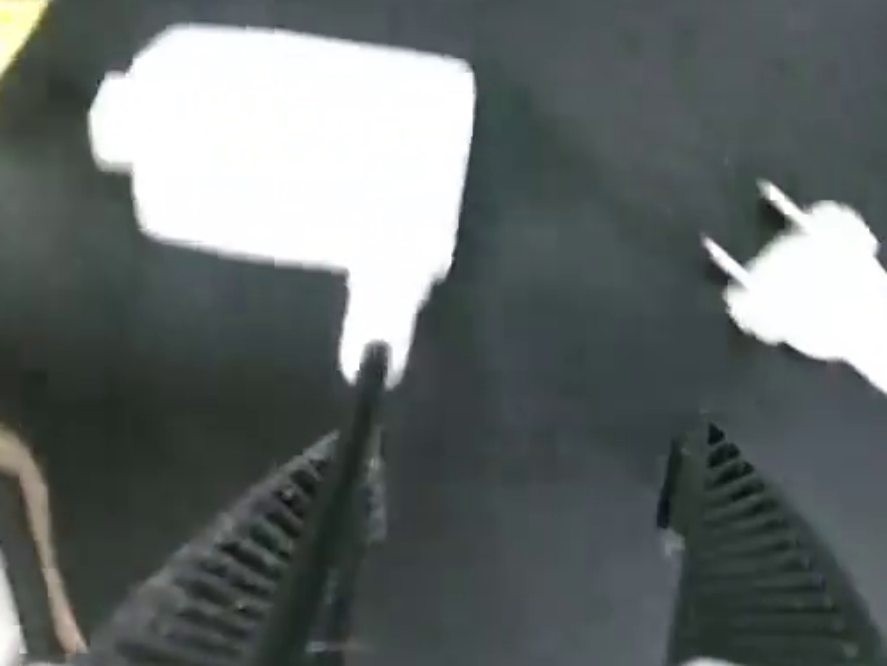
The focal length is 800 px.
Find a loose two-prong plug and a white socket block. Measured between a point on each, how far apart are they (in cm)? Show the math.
Loose two-prong plug: at (818, 289), depth ≈ 13.8 cm
White socket block: at (289, 140), depth ≈ 12.1 cm
Gap in the image plane ≈ 9.0 cm
Depth gap = 13.8 - 12.1 = 1.7 cm
Total distance = √(gap in the image plane² + depth gap²) = √(9.0² + 1.7²) = 9.2 cm
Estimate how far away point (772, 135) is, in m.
0.133
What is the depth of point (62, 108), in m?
0.135
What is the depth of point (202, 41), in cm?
12.4
